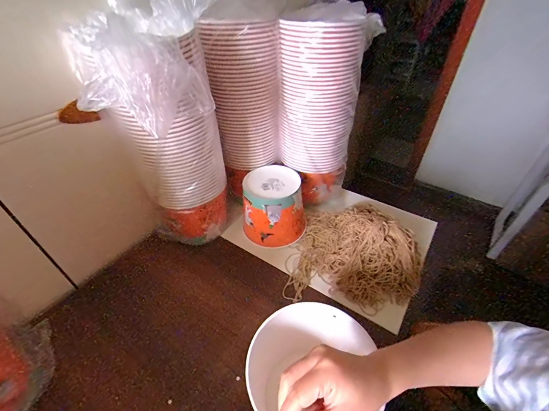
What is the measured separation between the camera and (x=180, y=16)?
0.40 metres

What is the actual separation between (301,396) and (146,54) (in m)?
0.40

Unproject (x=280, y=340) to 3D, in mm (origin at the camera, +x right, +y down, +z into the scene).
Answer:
(10, 233, 472)

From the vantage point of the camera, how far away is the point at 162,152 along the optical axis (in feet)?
1.52

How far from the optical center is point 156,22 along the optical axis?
0.41 meters

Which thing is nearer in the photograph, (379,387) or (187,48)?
(379,387)

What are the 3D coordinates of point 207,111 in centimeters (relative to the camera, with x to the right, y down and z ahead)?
(-10.1, -14.2, 41.4)

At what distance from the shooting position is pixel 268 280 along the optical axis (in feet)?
1.92

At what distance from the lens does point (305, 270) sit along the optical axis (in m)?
0.59

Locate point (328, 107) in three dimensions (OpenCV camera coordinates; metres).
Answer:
(0.109, -0.197, 0.550)

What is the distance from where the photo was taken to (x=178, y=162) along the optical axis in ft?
1.58

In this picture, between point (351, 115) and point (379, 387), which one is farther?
point (351, 115)

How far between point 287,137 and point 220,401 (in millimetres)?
509

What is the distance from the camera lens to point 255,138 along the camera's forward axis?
0.61 meters

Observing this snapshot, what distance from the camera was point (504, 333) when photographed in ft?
1.07

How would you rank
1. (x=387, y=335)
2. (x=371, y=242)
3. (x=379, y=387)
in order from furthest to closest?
(x=371, y=242) → (x=387, y=335) → (x=379, y=387)

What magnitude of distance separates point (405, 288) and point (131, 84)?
22.56 inches

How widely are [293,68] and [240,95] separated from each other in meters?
0.12

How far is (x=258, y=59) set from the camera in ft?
1.67

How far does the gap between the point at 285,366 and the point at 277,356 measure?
1.9cm

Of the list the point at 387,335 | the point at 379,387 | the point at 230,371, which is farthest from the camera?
the point at 387,335

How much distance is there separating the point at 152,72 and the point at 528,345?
0.53 meters

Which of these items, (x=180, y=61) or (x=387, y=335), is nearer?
(x=180, y=61)
